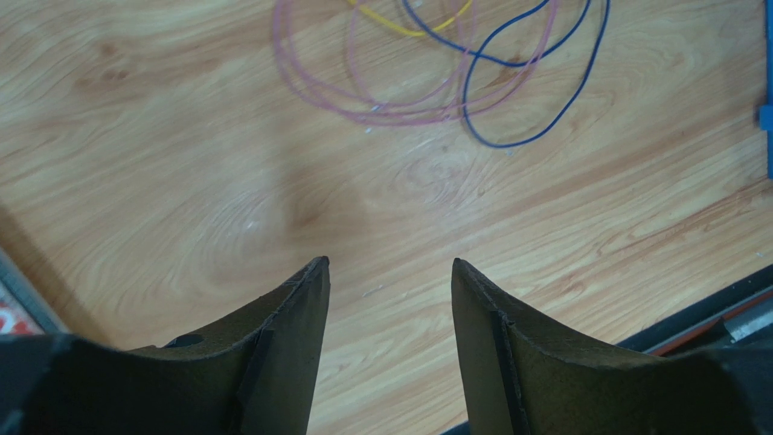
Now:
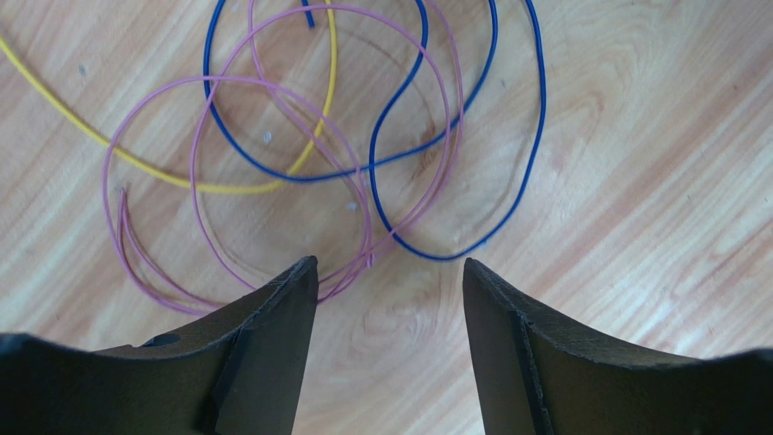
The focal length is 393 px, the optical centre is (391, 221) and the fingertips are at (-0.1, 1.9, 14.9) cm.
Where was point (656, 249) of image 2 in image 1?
[602, 214]
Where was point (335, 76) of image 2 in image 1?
out of view
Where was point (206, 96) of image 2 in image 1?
out of view
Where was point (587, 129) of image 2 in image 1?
[600, 112]
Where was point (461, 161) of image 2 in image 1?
[522, 90]
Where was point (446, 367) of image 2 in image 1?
[446, 232]
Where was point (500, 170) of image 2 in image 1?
[540, 109]
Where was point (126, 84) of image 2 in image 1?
out of view
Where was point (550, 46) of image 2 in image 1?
[602, 49]
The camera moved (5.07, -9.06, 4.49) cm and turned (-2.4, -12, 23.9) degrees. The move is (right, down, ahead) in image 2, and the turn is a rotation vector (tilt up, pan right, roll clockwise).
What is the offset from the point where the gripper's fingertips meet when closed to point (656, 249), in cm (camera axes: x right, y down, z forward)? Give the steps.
In image 1: (602, 214)
Lens distortion: small
With the camera's turn undone = (602, 214) rotated by (2.4, 12, -23.9) degrees = (693, 79)
Parallax in y = 79 - 249 = -170 px
Pixels from centre = 79 - 221 = -142 px
Depth = (focal length * move down - pixels from centre * move ahead) / parallax = (393 * (-9.06) - (-142) * 4.49) / (-170) = (-3560.58 - (-637.58)) / (-170) = -2923 / (-170) = 17.2 cm
Right of the camera = (x - centre x) * depth / focal length = (656 - 391) * 17.2 / 393 = 11.6 cm
Down from the camera = (y - centre y) * depth / focal length = (249 - 221) * 17.2 / 393 = 1.2 cm
Offset = (right, down, depth) - fingertips = (11.6, 1.2, 17.2) - (-0.1, 1.9, 14.9) = (11.7, -0.7, 2.3) cm
Between the fingers? no
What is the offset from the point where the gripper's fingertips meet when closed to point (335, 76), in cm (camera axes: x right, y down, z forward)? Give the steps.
In image 1: out of view, so can't triangulate
Depth ~ 14.2 cm
Right of the camera = (x - centre x) * depth / focal length = (335 - 391) * 14.2 / 393 = -2.0 cm
Down from the camera = (y - centre y) * depth / focal length = (76 - 221) * 14.2 / 393 = -5.2 cm
Offset = (right, down, depth) - fingertips = (-2.0, -5.2, 14.2) - (-0.1, 1.9, 14.9) = (-1.9, -7.1, -0.7) cm
Between the fingers? no
